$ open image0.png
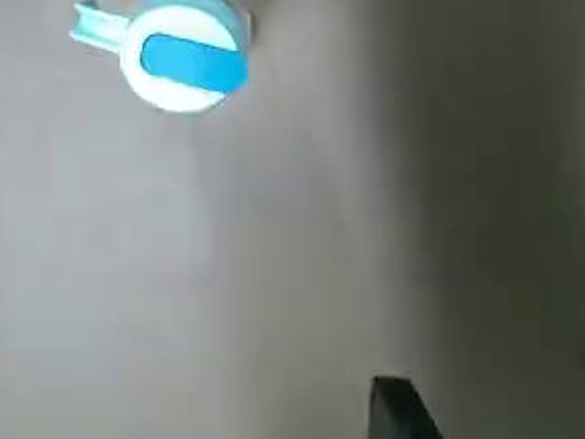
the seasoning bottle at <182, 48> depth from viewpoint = 38.1 centimetres
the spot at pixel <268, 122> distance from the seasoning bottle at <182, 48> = 21.9 centimetres
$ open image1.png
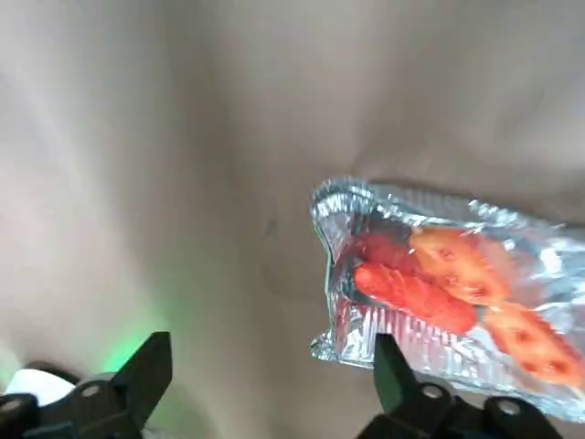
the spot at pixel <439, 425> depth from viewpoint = 8.3 centimetres
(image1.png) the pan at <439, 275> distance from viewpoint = 24.5 centimetres
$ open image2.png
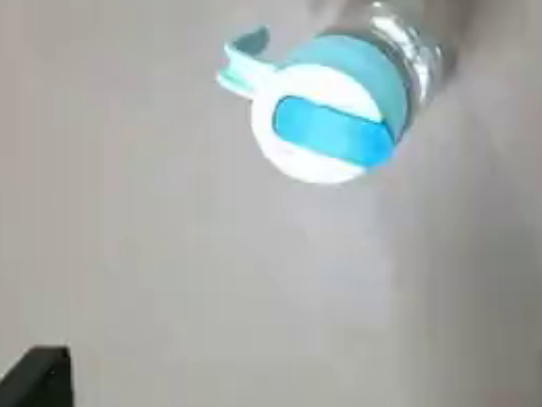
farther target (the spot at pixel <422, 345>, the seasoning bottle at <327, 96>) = the spot at pixel <422, 345>
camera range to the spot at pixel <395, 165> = 55.1 centimetres
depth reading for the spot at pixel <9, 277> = 67.4 centimetres
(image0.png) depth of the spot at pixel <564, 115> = 61.3 centimetres
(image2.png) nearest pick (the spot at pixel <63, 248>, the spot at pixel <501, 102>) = the spot at pixel <501, 102>
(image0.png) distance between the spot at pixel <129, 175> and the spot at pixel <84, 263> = 8.2 centimetres
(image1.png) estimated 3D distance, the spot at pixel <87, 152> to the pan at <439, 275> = 28.5 centimetres
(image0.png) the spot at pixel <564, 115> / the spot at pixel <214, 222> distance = 27.5 centimetres
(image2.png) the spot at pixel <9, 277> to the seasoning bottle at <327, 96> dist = 41.2 centimetres
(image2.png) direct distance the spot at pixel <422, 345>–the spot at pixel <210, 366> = 16.6 centimetres
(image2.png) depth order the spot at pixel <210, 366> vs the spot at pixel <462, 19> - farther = the spot at pixel <210, 366>
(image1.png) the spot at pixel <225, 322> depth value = 36.0 centimetres
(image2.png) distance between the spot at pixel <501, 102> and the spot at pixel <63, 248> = 35.3 centimetres
